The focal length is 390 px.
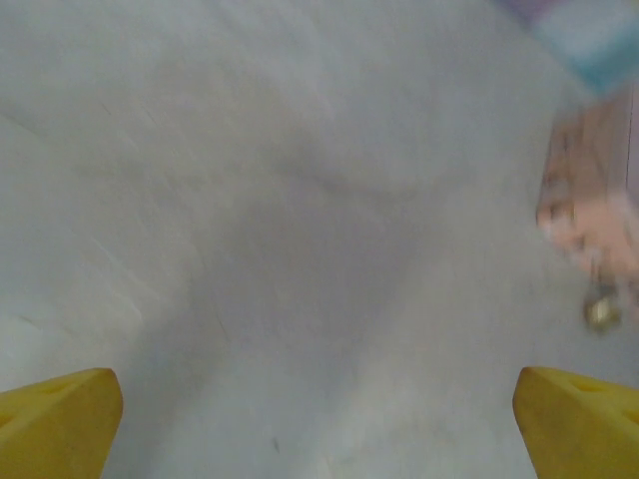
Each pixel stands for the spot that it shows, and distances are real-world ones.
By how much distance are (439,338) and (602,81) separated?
0.544 meters

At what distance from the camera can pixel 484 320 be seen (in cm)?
34.9

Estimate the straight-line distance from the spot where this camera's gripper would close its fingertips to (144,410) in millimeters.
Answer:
153

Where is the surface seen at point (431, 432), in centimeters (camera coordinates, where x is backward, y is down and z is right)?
(-29.2, 14.4, 8.8)

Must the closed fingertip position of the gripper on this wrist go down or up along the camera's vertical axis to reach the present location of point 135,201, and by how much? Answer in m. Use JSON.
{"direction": "up", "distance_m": 0.058}

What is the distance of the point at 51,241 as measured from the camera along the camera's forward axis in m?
0.201

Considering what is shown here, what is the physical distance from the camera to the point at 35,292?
0.631ft

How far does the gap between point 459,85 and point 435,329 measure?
0.264 meters

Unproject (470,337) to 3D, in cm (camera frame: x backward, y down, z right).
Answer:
(-33.5, 8.3, 13.5)

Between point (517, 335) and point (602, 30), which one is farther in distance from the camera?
point (602, 30)

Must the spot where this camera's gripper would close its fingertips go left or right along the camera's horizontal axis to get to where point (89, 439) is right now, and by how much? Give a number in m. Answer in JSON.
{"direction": "left", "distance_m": 0.048}

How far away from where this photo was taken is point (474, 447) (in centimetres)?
30.8

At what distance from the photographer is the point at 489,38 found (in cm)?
47.2

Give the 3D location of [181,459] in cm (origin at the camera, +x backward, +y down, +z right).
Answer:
(-20.7, 11.7, -7.1)

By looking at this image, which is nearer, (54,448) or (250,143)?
(54,448)

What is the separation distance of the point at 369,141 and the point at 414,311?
145mm

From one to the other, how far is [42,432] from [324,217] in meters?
0.234

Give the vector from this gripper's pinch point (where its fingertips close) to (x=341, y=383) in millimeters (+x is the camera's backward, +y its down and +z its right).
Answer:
(-171, 61, 18)

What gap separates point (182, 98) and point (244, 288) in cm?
13.1

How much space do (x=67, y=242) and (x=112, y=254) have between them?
0.022 m

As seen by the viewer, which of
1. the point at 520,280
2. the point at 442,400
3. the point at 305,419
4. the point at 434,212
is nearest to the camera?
the point at 305,419

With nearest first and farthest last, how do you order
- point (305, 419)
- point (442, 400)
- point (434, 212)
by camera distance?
point (305, 419) → point (442, 400) → point (434, 212)

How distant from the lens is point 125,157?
22.9cm

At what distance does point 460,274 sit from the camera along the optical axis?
1.138ft

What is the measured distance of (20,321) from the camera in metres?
0.187

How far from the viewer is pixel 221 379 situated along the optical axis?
0.226 m

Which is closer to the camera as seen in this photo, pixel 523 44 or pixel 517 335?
pixel 517 335
